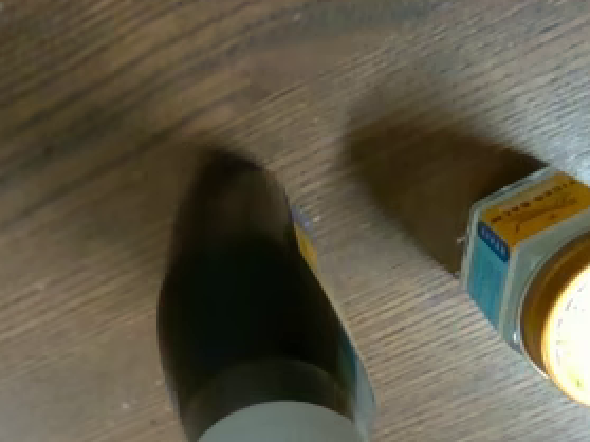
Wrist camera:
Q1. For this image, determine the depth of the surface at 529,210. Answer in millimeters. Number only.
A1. 166

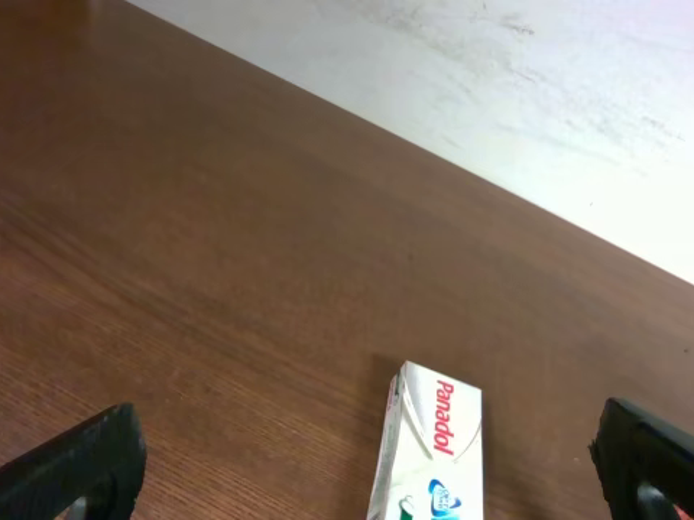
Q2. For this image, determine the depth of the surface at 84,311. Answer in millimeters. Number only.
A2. 271

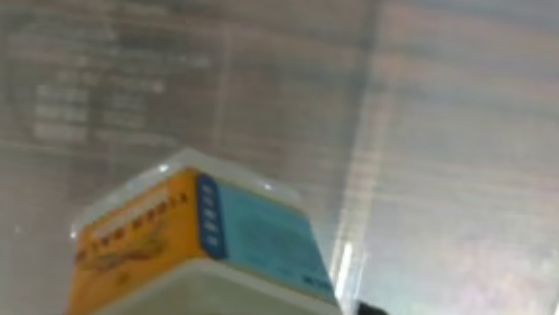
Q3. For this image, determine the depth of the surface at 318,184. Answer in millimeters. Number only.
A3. 144

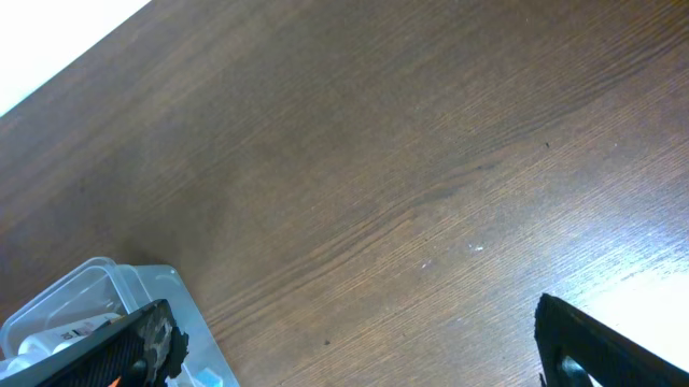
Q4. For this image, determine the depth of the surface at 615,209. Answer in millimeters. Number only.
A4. 328

